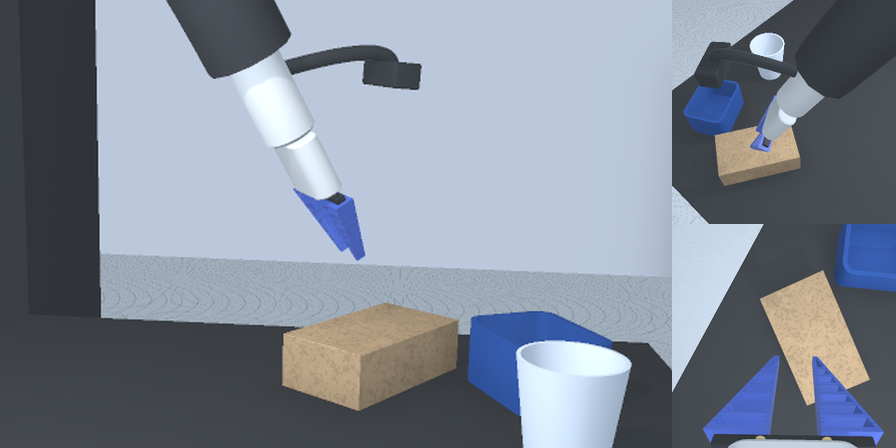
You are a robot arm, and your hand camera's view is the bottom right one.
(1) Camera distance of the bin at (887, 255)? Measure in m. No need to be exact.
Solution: about 0.24 meters
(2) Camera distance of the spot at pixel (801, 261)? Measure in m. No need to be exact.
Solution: about 0.26 meters
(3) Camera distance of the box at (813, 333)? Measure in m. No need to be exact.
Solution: about 0.21 meters
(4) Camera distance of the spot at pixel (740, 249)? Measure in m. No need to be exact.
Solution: about 1.19 meters
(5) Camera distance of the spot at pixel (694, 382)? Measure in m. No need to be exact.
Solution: about 0.29 meters
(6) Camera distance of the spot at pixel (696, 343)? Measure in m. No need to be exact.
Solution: about 1.26 meters
